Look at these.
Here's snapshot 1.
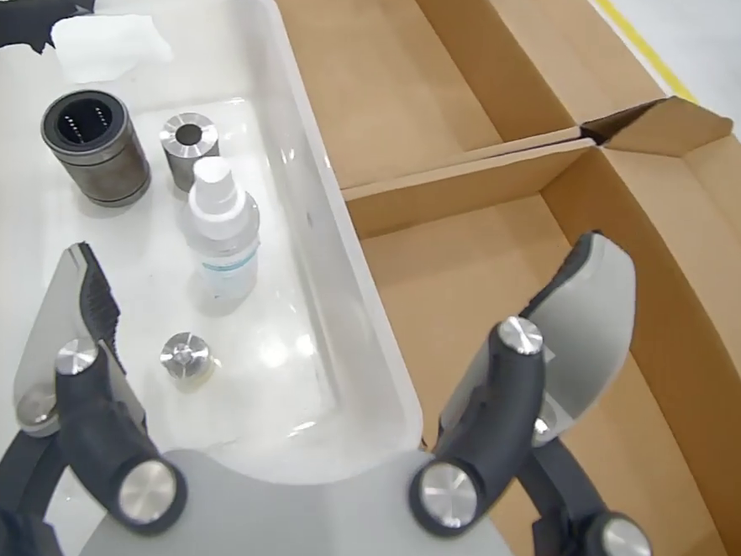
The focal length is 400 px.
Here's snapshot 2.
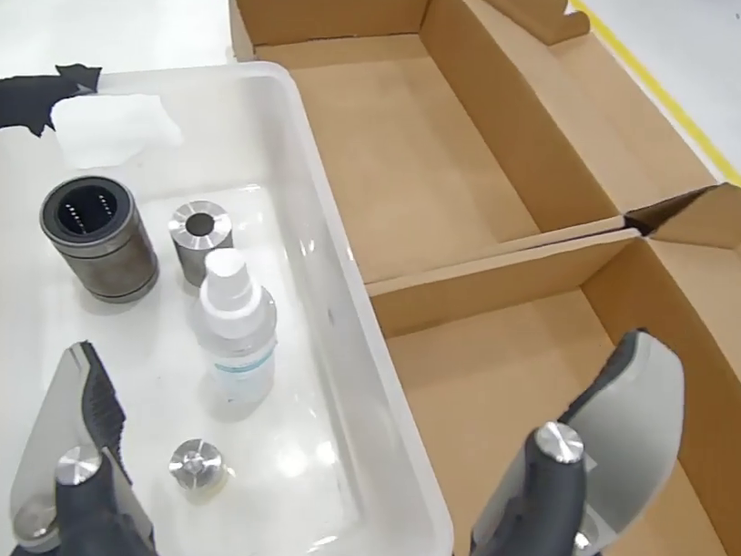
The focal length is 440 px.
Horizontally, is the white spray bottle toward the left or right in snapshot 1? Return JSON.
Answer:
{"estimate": "left"}
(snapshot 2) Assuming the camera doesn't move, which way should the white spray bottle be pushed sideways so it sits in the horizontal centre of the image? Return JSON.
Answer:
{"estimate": "right"}
